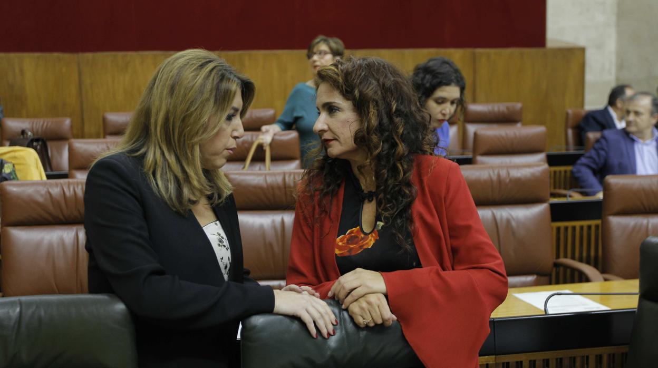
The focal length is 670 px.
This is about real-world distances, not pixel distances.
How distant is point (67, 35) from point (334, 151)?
610cm

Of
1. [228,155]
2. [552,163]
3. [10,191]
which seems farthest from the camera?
[552,163]

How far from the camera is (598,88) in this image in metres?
9.03

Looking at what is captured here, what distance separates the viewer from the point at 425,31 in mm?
7367

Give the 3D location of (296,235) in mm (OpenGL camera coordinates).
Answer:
(-79, -124, -1614)

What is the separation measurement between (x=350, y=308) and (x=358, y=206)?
0.37 m

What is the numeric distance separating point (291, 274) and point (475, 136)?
9.87 ft

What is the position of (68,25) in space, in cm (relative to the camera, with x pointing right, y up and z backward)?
(-262, 160, -679)

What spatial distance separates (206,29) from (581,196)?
14.3ft

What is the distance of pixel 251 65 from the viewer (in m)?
7.02

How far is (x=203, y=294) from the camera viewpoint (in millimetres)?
1216

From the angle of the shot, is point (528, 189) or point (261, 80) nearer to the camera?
point (528, 189)

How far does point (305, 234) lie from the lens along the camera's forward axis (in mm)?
1600

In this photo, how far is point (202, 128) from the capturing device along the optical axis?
1.33 m

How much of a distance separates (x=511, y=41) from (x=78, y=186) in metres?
6.23

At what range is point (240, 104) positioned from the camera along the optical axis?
142 centimetres

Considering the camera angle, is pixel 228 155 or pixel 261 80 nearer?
pixel 228 155

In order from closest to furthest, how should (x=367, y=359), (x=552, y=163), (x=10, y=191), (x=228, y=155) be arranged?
(x=367, y=359)
(x=228, y=155)
(x=10, y=191)
(x=552, y=163)

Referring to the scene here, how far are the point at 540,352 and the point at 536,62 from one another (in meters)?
6.45

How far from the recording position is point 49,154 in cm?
521

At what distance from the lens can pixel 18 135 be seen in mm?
5180

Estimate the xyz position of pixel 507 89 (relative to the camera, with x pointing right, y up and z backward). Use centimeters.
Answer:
(201, 106, -757)

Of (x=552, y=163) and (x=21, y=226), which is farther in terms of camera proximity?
(x=552, y=163)
